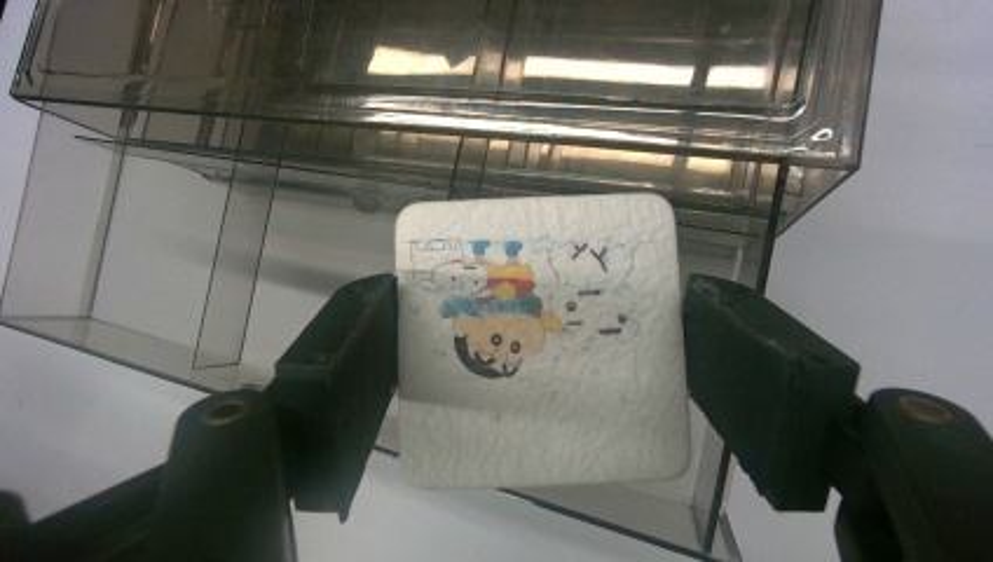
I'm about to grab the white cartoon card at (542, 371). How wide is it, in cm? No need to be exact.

5 centimeters

